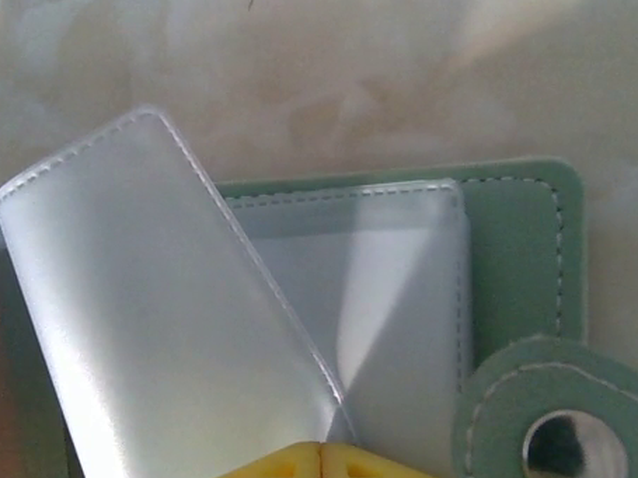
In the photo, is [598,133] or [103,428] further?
[103,428]

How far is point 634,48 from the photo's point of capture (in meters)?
0.07

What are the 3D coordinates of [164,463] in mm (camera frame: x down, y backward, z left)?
(39, -94, 27)

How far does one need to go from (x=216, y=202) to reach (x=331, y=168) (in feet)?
0.06

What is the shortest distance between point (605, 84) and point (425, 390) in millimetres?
50

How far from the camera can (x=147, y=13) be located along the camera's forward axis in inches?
4.10

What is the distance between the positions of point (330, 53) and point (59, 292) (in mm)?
62

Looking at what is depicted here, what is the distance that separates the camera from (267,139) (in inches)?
3.79

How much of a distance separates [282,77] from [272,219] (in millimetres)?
25

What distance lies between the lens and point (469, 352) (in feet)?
0.27

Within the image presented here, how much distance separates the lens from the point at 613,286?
7.7cm

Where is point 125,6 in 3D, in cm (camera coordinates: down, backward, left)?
(-4.4, -10.6, 3.7)

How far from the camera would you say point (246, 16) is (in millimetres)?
96

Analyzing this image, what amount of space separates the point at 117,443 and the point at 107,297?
26 millimetres

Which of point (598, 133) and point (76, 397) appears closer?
point (598, 133)

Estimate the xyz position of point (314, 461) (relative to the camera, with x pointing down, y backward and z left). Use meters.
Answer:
(0.033, -0.080, 0.001)

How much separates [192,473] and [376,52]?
0.08m

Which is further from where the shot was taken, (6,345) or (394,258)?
(6,345)

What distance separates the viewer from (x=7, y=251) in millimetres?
102

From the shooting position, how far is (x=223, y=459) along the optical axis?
9.2 centimetres

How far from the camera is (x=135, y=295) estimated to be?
3.66 inches
